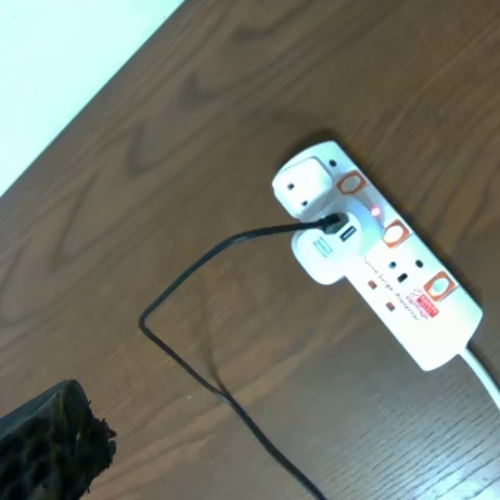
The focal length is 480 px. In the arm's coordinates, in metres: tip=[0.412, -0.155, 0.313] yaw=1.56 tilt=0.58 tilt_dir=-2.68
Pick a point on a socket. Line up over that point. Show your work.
Socket: at (418, 299)
Spot straight below the gripper: (426, 303)
Error right in the image ≈ -0.006 m
Error up in the image ≈ 0.003 m
Image right, in the arm's axes = (cos(yaw), sin(yaw)) = (cos(1.56), sin(1.56)) = (0.011, 1.000)
Image up, in the arm's axes = (-sin(yaw), cos(yaw)) = (-1.000, 0.011)
Move = error right × image right + error up × image up = -0.006 × (0.011, 1.000) + 0.003 × (-1.000, 0.011) = (-0.003, -0.006) m
Goal = tip + move = (0.412, -0.155) + (-0.003, -0.006) = (0.409, -0.161) m
Length of the move = √((-0.003)² + (-0.006)²) = 0.007 m
Lined up to begin with (within 0.02 m)? 0.007 < 0.02, so yes
